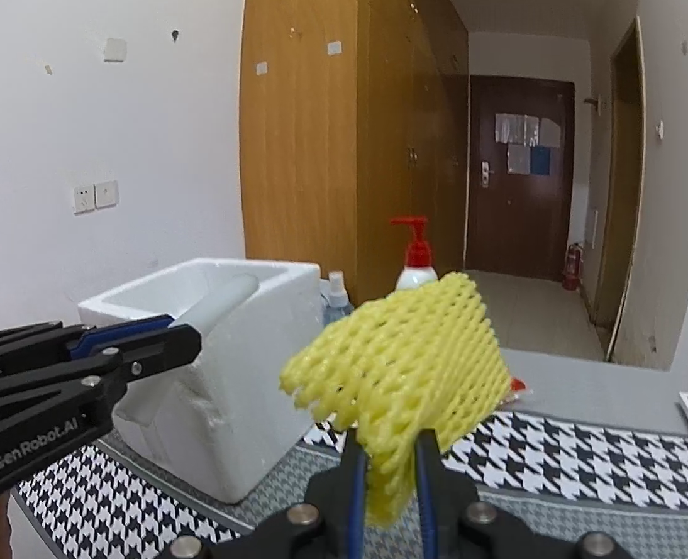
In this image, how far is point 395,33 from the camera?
5.313ft

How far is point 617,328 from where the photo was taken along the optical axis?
1.709 meters

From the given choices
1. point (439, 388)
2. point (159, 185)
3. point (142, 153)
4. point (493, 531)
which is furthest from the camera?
point (159, 185)

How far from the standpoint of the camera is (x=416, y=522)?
24.6 cm

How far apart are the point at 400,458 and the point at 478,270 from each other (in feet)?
12.848

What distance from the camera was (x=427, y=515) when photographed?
0.240 feet

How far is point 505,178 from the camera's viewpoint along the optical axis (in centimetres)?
343.3

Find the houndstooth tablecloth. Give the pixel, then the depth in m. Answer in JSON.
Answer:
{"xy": [546, 465], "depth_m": 0.284}

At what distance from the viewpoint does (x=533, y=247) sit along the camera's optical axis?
136.03 inches

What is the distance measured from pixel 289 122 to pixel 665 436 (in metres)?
1.608

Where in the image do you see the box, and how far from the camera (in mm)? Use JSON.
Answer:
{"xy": [220, 414], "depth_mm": 253}

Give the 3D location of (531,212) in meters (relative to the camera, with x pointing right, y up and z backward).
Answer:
(1.775, 0.705, -3.389)

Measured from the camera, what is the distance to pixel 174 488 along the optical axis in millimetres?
288

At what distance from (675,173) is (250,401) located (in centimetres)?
163.9

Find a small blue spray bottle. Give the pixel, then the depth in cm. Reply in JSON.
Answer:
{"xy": [336, 301], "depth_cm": 46.5}

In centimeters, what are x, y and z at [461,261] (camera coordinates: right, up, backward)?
(114.9, 19.7, -369.4)

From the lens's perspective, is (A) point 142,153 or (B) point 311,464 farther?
(A) point 142,153

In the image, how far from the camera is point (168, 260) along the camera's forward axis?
139.6cm

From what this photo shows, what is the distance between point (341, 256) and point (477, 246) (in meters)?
2.529

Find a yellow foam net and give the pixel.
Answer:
(399, 364)

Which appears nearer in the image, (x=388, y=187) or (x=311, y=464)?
(x=311, y=464)
